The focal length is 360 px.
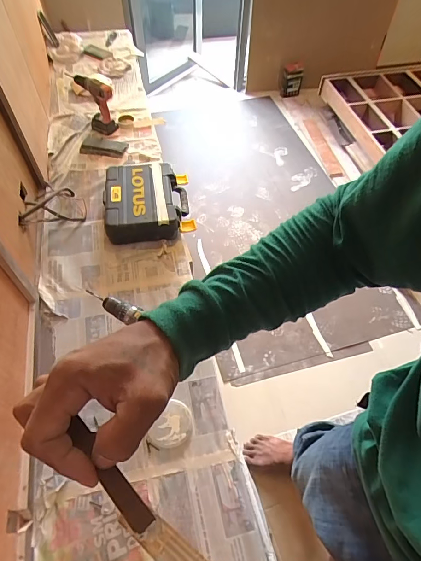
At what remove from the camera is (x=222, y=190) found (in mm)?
2412

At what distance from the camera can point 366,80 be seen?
7.812ft

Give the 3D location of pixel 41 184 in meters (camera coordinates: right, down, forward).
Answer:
(-0.653, -0.370, 1.376)

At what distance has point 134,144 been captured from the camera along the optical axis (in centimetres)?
159.3

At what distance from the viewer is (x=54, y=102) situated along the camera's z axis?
1692 millimetres

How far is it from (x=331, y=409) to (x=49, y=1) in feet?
9.271

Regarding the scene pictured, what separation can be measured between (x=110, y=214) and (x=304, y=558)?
1.188m

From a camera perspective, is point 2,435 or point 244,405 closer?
point 2,435

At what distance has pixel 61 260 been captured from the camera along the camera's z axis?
4.007 feet

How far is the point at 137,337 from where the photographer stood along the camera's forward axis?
0.272 meters

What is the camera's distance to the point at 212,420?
947 mm

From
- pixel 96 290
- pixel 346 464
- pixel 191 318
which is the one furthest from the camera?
pixel 96 290

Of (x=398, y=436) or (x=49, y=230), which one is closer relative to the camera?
(x=398, y=436)

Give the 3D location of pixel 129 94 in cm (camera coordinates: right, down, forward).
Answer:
(-41.1, -94.0, 180.4)

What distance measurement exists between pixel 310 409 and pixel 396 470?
152.8 cm

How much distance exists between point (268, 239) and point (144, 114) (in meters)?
1.572

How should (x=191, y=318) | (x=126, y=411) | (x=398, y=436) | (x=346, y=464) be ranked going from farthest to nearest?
1. (x=346, y=464)
2. (x=398, y=436)
3. (x=191, y=318)
4. (x=126, y=411)

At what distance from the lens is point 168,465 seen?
0.882m

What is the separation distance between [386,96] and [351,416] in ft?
7.058

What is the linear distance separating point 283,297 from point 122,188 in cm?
108.3

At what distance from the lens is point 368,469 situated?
0.429 m

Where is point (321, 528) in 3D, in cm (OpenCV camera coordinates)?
(16.8, 37.5, 54.1)

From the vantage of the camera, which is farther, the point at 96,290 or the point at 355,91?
the point at 355,91
